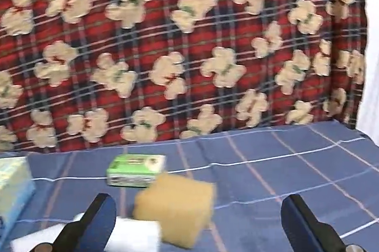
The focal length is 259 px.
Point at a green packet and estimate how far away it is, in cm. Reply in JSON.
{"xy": [135, 170], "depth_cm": 31.1}
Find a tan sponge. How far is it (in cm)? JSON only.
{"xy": [179, 208], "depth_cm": 21.9}
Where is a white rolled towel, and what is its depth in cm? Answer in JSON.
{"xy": [137, 237], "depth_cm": 20.0}
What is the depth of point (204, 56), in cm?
42.8
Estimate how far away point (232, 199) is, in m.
0.292
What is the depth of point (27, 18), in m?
0.311
